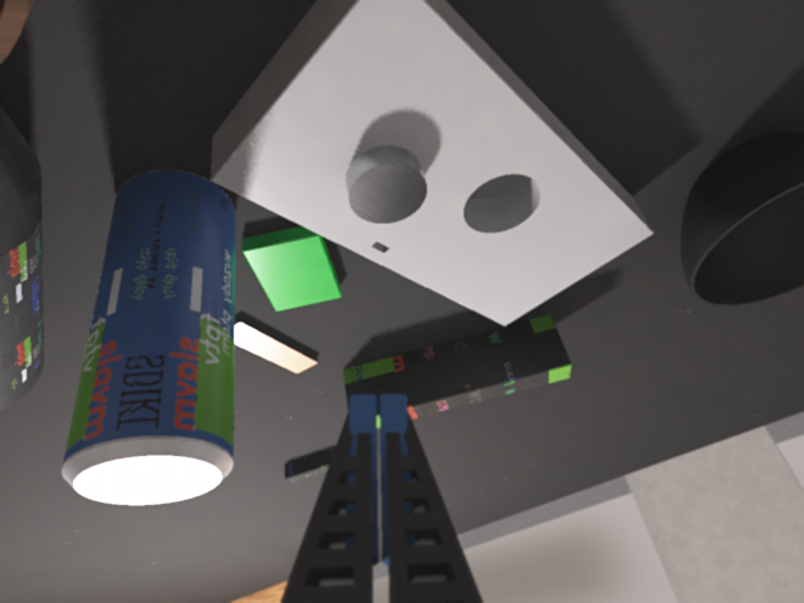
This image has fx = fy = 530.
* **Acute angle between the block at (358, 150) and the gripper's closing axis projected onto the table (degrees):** 43°
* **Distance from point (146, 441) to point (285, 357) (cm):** 21.2 centimeters
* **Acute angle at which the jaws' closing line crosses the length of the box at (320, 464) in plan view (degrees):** 24°
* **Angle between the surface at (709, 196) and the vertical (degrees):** 25°
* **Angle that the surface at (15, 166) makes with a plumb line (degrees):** 11°
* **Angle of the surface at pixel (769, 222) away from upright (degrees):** 32°
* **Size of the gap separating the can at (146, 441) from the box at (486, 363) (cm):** 16.8 centimeters
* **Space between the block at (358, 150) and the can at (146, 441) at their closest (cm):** 1.9 centimeters
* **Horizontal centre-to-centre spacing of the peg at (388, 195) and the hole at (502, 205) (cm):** 6.2 centimeters
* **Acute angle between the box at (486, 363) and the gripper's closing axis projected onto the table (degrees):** 14°
